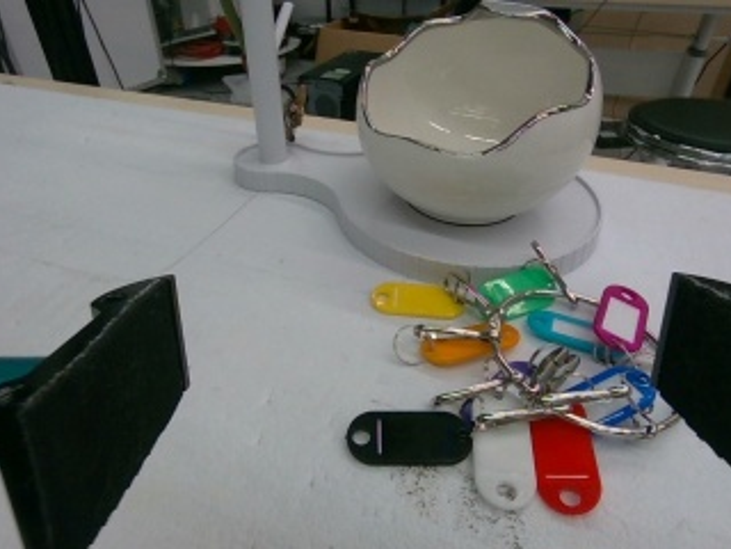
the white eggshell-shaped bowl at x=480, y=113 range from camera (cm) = 32.2
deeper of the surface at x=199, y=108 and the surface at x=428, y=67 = surface at x=199, y=108
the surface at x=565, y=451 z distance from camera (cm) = 18.0
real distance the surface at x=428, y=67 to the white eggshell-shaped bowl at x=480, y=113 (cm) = 4.5
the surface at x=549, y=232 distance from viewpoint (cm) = 28.7
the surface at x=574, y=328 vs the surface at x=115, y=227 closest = surface at x=574, y=328
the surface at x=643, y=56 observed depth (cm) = 203.9
